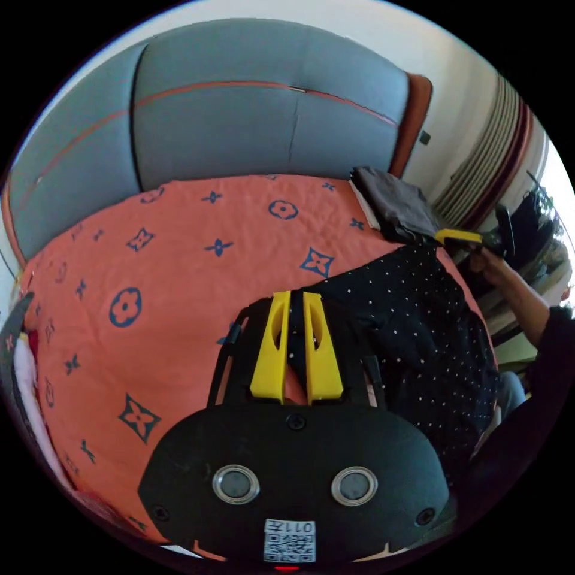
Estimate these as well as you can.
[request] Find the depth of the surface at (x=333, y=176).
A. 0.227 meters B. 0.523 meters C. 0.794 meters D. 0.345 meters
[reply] B.
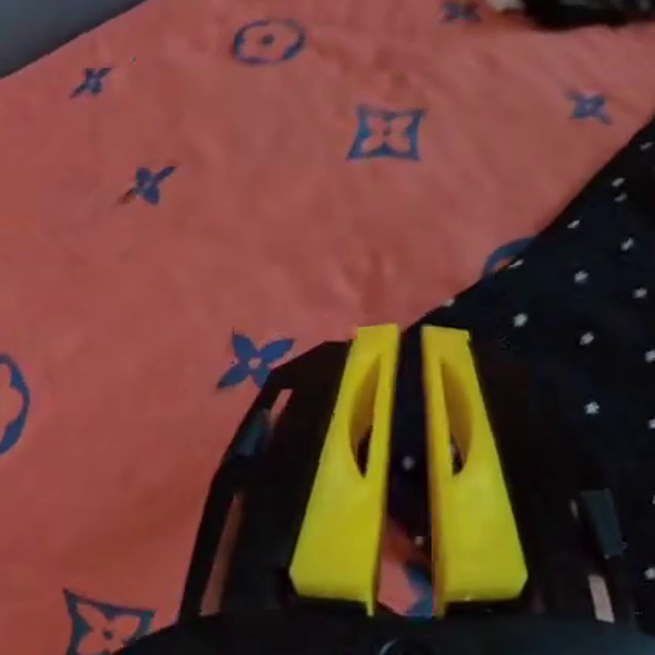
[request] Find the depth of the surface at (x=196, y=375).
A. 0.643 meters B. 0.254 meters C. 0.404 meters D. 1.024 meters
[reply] B.
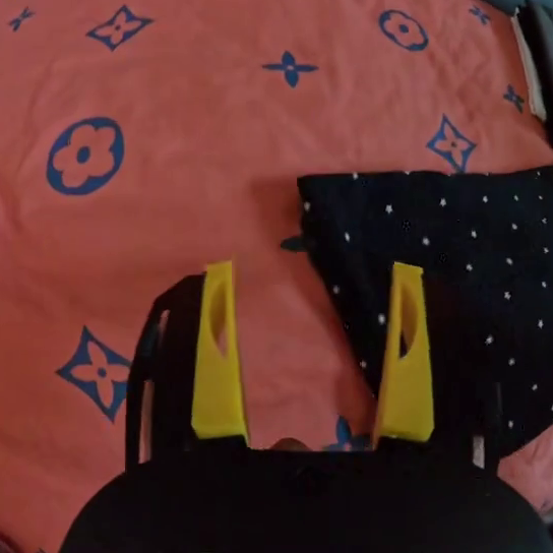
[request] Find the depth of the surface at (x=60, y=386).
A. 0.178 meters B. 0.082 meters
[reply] A.
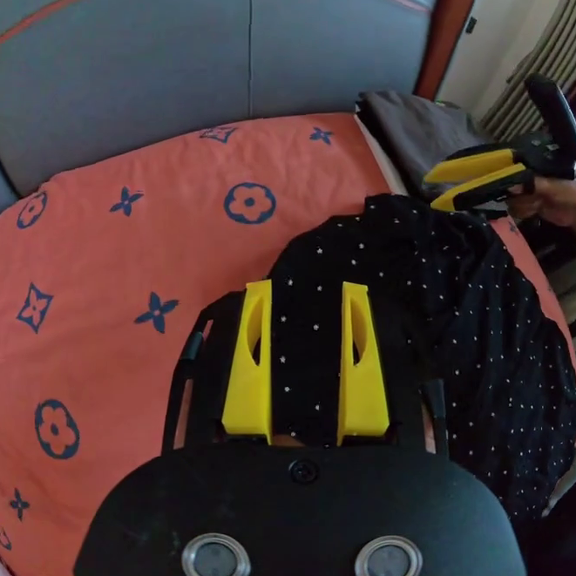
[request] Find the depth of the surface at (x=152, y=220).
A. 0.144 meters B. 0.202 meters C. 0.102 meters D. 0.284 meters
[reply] D.
